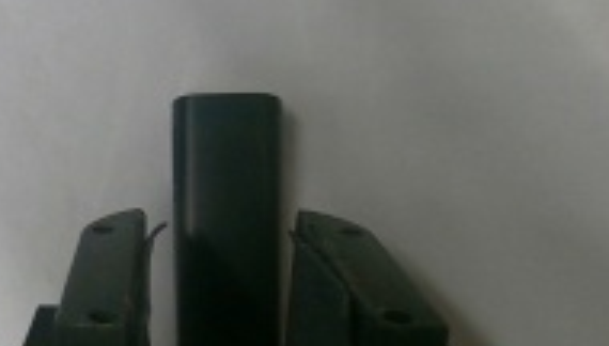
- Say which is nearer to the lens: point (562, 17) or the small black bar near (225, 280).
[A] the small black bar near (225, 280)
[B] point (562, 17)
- [A]
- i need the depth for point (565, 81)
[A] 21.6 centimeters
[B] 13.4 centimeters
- [B]
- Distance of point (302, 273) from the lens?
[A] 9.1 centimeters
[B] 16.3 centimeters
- [A]
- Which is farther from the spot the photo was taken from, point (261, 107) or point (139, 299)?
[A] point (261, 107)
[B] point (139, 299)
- [A]
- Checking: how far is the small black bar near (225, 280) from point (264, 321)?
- 0.9 centimeters.
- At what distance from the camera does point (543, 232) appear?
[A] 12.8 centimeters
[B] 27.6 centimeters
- [A]
